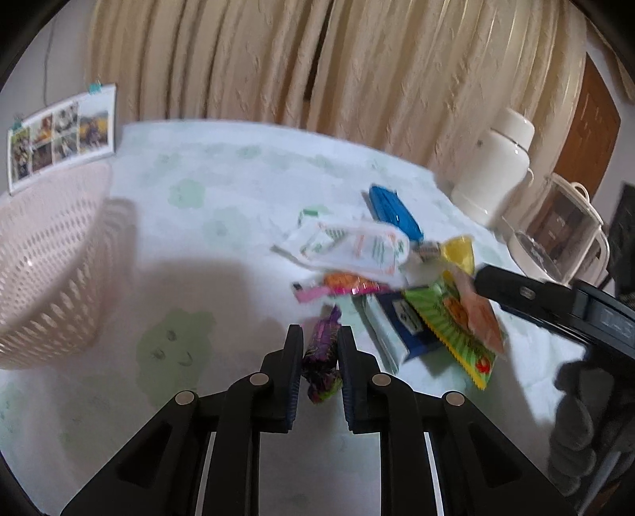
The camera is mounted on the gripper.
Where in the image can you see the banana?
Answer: I don't see any banana in this image.
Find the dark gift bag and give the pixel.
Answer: I can't tell, because I don't see any dark gift bag.
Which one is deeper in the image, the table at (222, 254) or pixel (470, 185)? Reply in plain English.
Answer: That would be pixel (470, 185).
